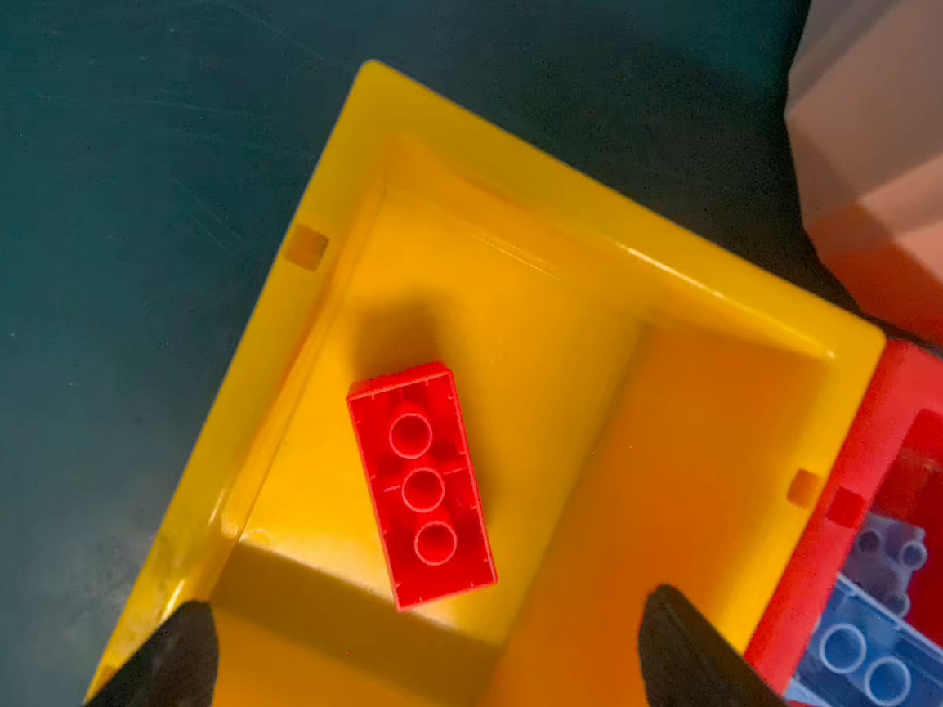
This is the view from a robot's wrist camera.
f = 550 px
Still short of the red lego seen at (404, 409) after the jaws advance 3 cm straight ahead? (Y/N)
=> Y
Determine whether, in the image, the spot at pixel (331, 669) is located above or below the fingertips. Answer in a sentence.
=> In the image, the spot at pixel (331, 669) is below the fingertips.
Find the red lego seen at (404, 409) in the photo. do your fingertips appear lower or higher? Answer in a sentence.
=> The fingertips are lower in the photo.
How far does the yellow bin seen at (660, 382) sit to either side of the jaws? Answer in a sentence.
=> Centering the tool tip on the yellow bin seen at (660, 382) calls for a sideways translation of 7.5 cm to the right.
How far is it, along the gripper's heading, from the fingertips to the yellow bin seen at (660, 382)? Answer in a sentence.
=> The along-axis distance from the fingertips to the yellow bin seen at (660, 382) works out to 7.5 cm.
